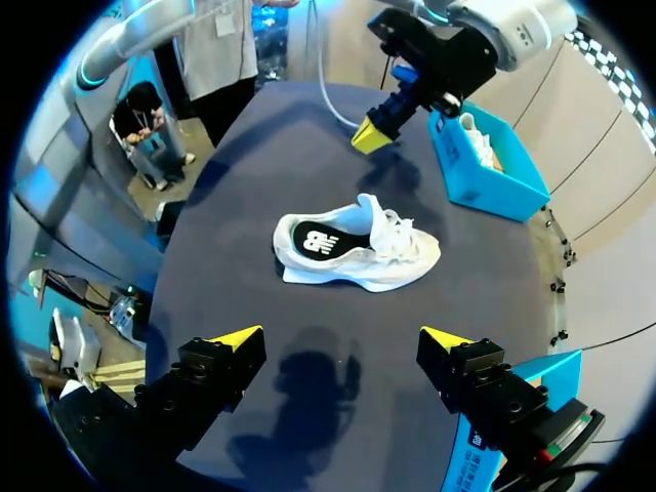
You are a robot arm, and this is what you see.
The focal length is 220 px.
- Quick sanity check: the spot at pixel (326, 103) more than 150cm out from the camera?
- no
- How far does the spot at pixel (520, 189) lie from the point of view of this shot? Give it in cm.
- about 37.9cm
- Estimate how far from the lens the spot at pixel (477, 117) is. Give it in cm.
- about 54.0cm
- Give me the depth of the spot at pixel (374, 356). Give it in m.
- about 0.331m
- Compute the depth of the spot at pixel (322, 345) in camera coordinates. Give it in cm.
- about 33.1cm
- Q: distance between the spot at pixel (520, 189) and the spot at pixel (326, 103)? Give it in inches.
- about 25.7in
